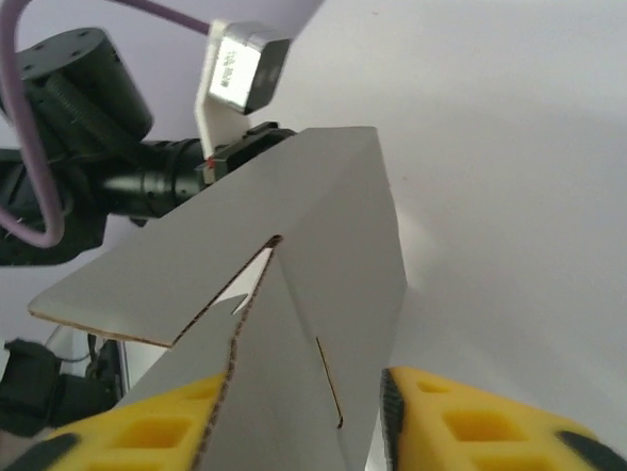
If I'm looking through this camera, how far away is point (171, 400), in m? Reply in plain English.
From the viewpoint of this photo, point (171, 400) is 0.08 m away.

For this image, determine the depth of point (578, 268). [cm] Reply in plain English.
The range from the camera to point (578, 268) is 23 cm.

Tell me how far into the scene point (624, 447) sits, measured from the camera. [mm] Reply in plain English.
The estimated depth of point (624, 447) from the camera is 190 mm.

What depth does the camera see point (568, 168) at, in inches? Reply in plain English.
Seen from the camera, point (568, 168) lies at a depth of 10 in.

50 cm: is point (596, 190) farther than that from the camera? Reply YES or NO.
NO

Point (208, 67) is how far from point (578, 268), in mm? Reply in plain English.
The vector from point (578, 268) to point (208, 67) has a length of 230 mm.

